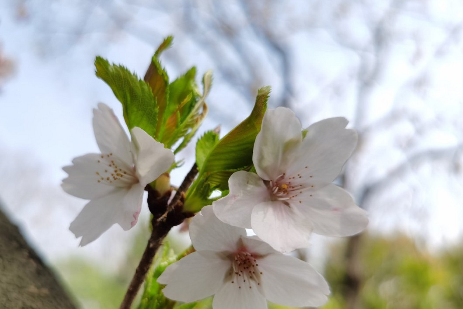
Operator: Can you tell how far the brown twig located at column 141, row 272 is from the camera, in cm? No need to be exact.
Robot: 14 cm.
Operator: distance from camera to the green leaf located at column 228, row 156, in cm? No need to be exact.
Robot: 13 cm.
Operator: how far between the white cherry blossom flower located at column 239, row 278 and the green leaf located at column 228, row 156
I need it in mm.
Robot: 29 mm.
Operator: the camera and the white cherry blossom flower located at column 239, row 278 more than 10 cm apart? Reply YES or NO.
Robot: YES.
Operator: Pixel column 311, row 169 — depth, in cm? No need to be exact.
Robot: 14 cm.
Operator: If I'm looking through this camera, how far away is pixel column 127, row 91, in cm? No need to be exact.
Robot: 14 cm.
